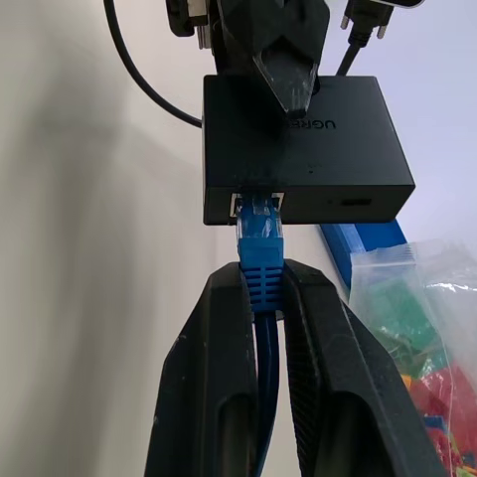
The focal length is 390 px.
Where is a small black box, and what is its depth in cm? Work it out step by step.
Position in the image: (336, 166)
Edge pixels: (204, 150), (401, 148)
Size in the image = √((401 - 204)² + (150 - 148)²) = 197 px
Actual size ≈ 5.9 cm
Depth = focal length · actual size / size in the image = 390 · 5.9 / 197 = 11.7 cm
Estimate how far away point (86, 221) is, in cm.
17.4
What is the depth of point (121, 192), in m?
0.204
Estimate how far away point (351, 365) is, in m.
0.061
